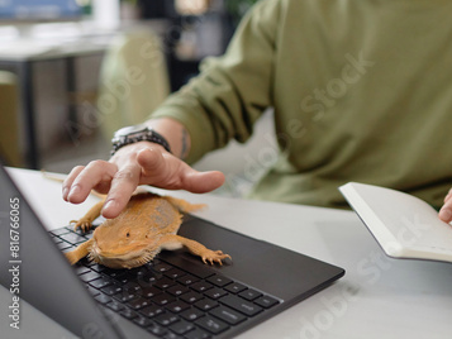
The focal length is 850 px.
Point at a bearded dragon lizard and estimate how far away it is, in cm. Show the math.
Location: (139, 233)
Endpoints: (65, 254), (229, 256)
Size in pixels = √((229 − 65)² + (256 − 254)²) = 164 px
True size ≈ 18.4 cm
Depth = focal length × true size / size in pixels = 850 × 18.4 / 164 = 95.4 cm
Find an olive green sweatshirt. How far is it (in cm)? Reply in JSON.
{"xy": [377, 89], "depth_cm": 144.9}
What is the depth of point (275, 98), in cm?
150.0
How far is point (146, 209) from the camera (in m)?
0.981
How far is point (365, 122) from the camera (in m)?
1.433
